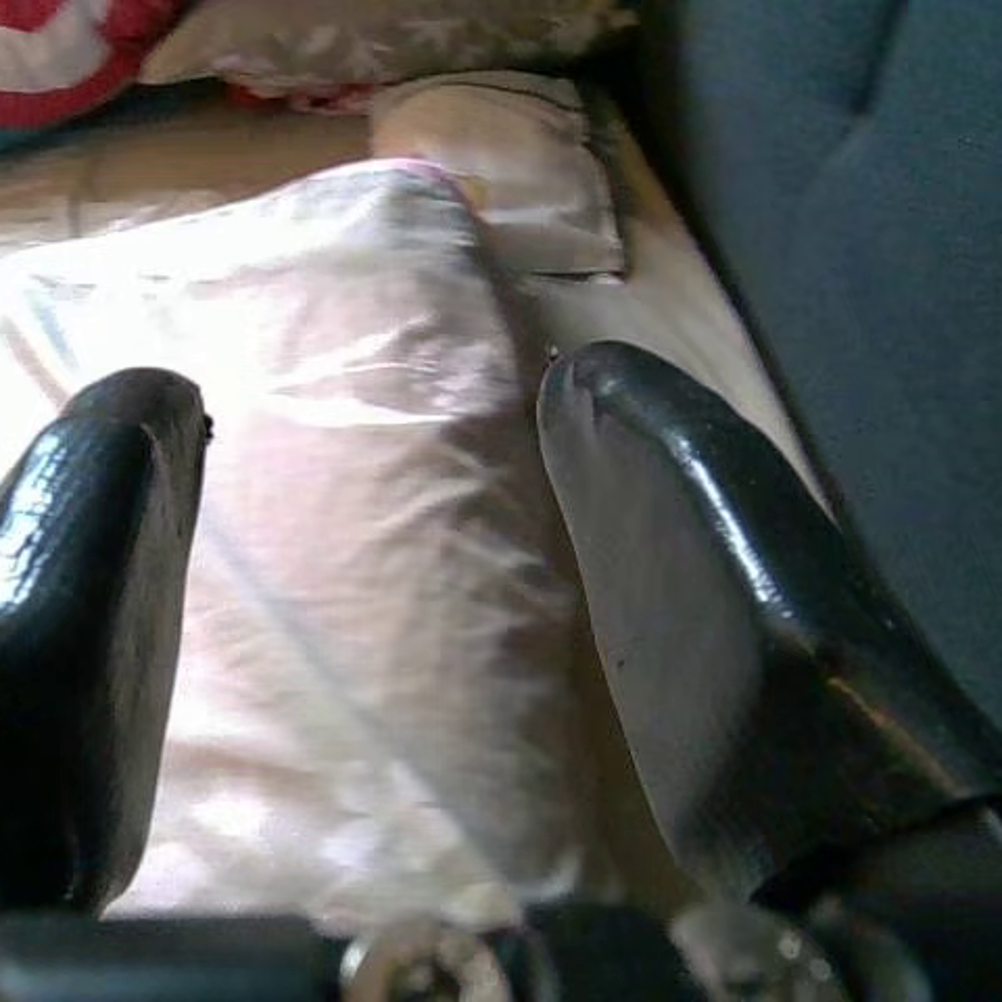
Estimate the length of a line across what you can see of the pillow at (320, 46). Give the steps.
Physical size ≈ 37.1 cm
Edge pixels: (159, 46), (589, 46)
Size in the image = 589 - 159 = 430 px
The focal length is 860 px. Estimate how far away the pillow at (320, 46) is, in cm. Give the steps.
Depth = focal length · physical size / size in the image = 860 · 37.1 / 430 = 74.2 cm
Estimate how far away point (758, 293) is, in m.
0.51
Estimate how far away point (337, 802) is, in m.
0.25
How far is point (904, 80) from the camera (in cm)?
34.1
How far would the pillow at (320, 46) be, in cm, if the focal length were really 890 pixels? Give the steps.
Depth = focal length · physical size / size in the image = 890 · 37.1 / 430 = 76.8 cm
